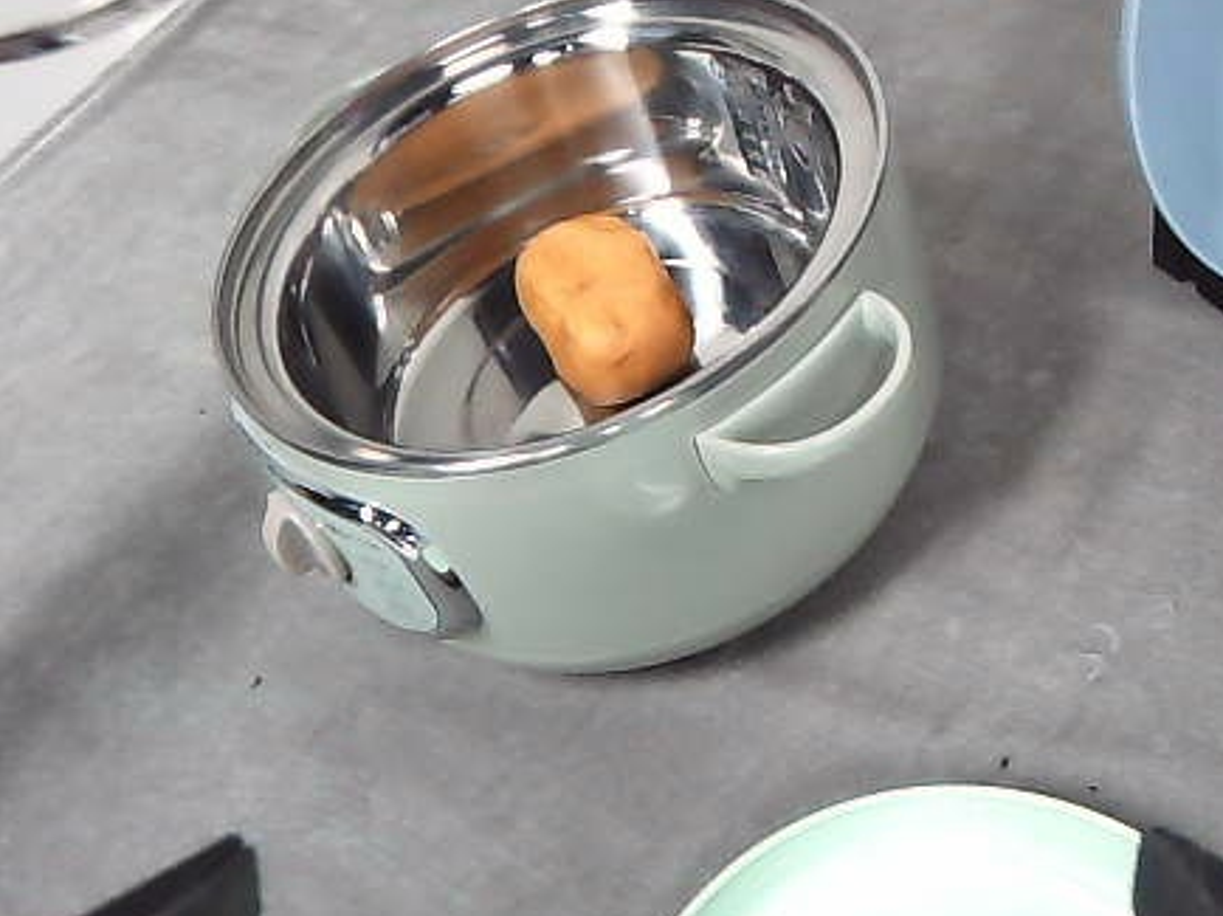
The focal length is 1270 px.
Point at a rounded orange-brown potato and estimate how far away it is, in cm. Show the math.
Position in the image: (601, 302)
Edges: (546, 339), (667, 273)
Span in pixels = sqrt((667 - 546)**2 + (339 - 273)**2) = 138 px
True span ~ 4.9 cm
Distance from the camera = focal length * true span / span in pixels = 1270 * 4.9 / 138 = 45.1 cm
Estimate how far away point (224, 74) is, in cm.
81.7
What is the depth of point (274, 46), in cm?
82.2
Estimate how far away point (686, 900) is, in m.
0.414
